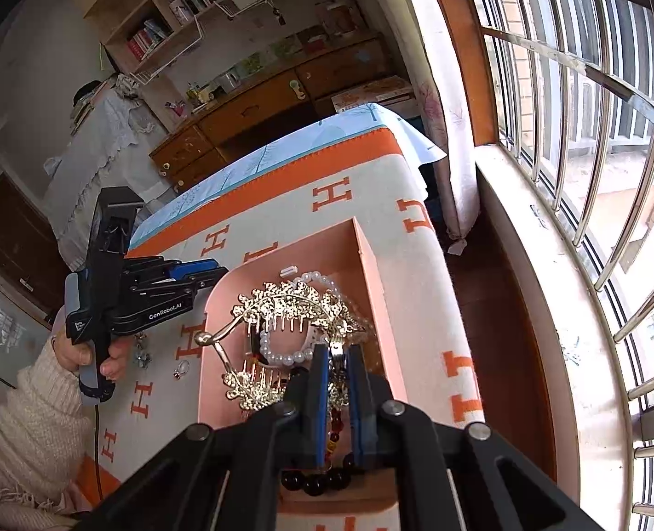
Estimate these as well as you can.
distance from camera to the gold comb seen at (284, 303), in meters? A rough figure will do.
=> 0.20 m
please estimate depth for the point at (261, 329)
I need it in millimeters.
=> 197 mm
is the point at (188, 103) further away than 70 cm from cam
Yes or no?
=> yes
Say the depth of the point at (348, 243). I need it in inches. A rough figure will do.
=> 8 in
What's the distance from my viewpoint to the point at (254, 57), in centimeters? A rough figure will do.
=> 122 cm
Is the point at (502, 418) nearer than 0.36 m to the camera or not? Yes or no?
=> no
